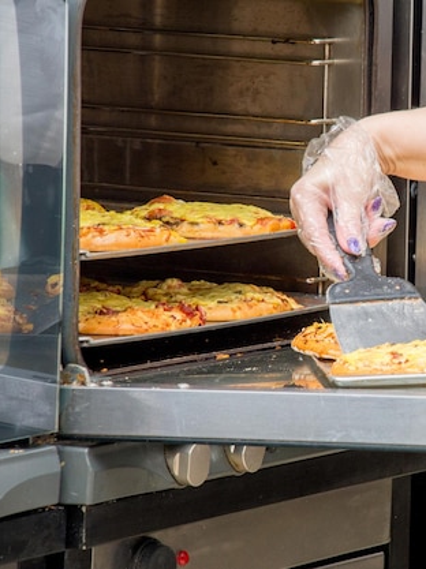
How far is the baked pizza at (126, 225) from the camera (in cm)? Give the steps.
Opposite edges: (79, 241), (186, 241)
Physical size ≈ 10.7 cm
Size in the image = 186 - 79 = 107 px
Focal length ≈ 2550 px
Distance = focal length · physical size / size in the image = 2550 · 10.7 / 107 = 255.0 cm
